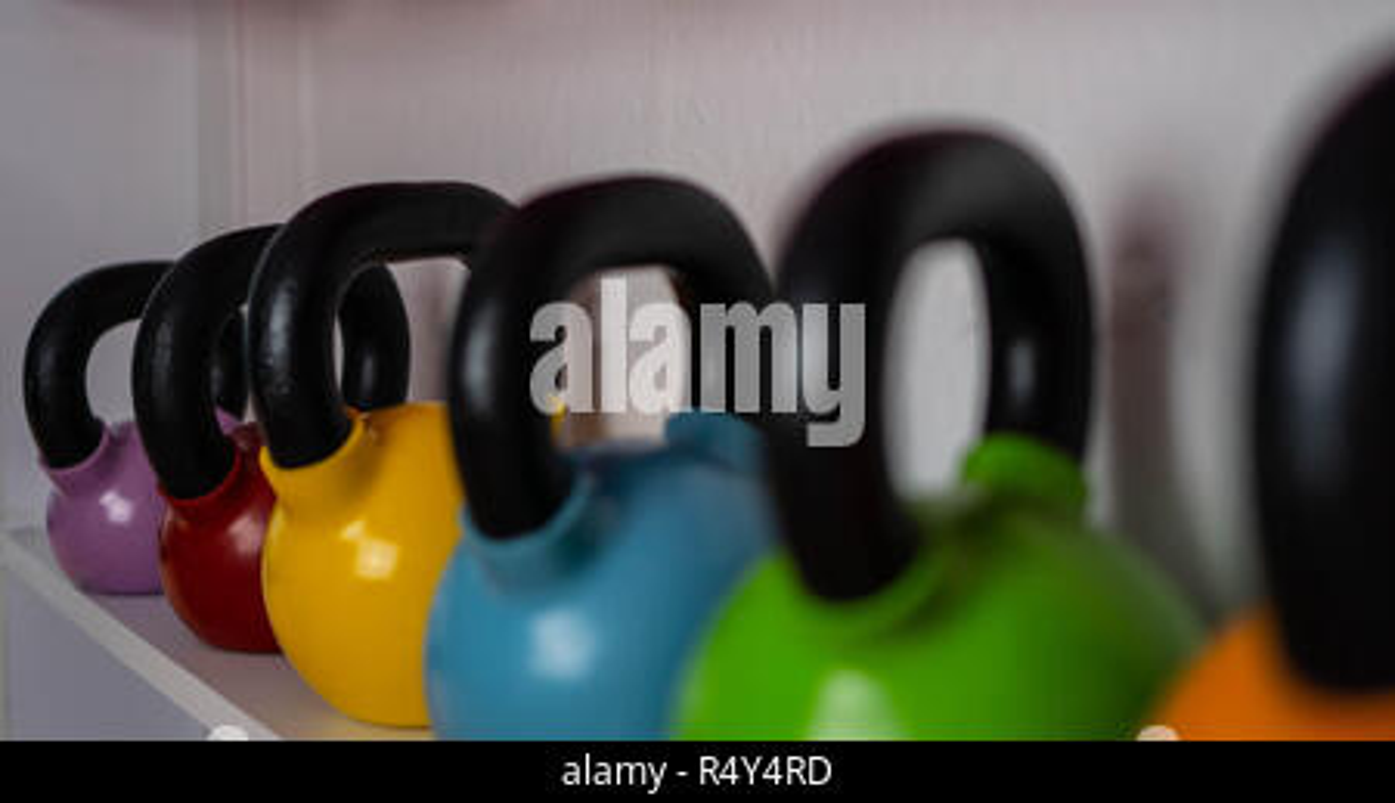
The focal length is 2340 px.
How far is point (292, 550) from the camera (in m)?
1.016
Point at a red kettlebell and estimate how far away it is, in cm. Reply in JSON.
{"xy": [230, 460], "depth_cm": 114.6}
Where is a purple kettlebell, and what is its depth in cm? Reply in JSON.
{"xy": [94, 448], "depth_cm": 132.8}
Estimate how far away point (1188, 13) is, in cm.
90.6
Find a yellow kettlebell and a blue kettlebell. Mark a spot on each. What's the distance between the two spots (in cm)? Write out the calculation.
Yellow kettlebell: pixel (348, 457), depth: about 100.2 cm
Blue kettlebell: pixel (602, 513), depth: about 85.2 cm
Offset in the image plane: about 11.6 cm
Depth offset = 100.2 - 85.2 = 15.0 cm
Distance = sqrt(offset in the image plane^2 + depth offset^2) = sqrt(11.6^2 + 15.0^2) = 19.0 cm
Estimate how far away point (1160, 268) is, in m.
0.923
